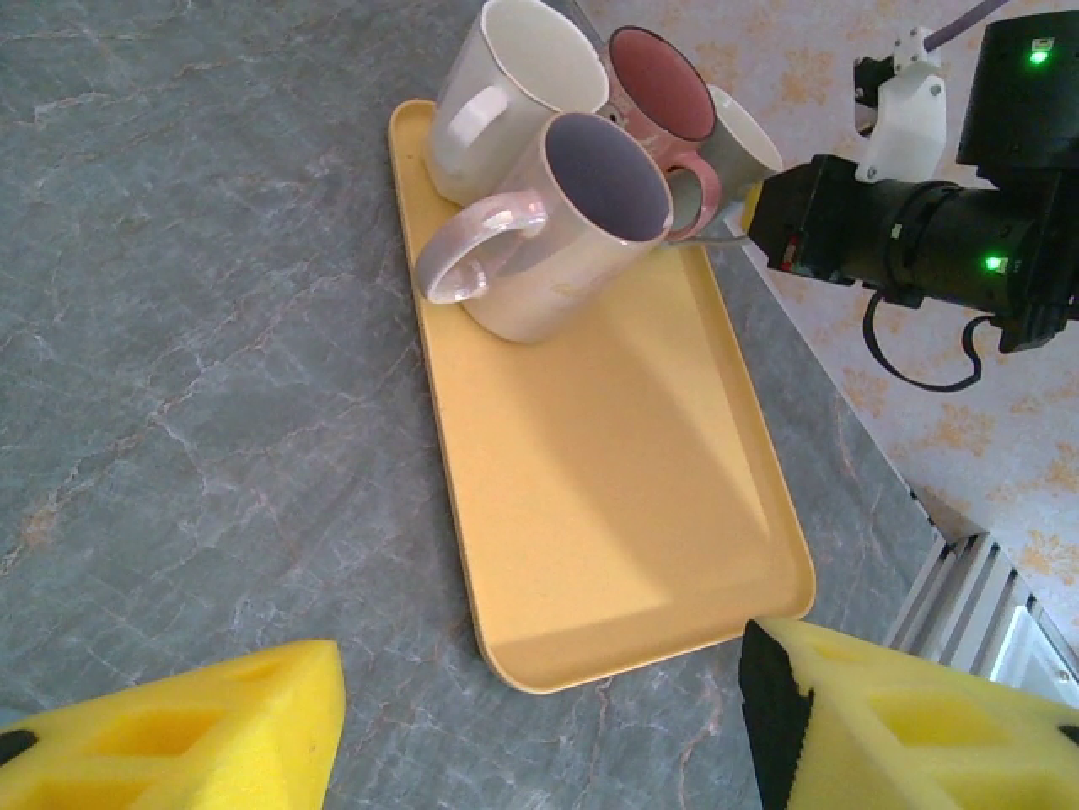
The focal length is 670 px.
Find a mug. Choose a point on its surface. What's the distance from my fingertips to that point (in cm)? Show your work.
Where the fingertips would meet: at (539, 652), depth ≈ 9.4 cm
Mug: at (582, 237), depth ≈ 33.0 cm
Forward = object depth − fingertip depth = 33.0 − 9.4 = 23.6 cm
Right of the fingertips ≈ 2.4 cm
Down from the fingertips ≈ -11.9 cm
Distance = √(forward² + right² + down²) = √(23.6² + 2.4² + (-11.9)²) = 26.5 cm
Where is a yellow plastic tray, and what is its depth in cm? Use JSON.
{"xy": [628, 523], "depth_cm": 41.4}
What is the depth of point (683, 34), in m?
0.662
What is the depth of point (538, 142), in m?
0.327
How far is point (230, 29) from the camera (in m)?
0.405
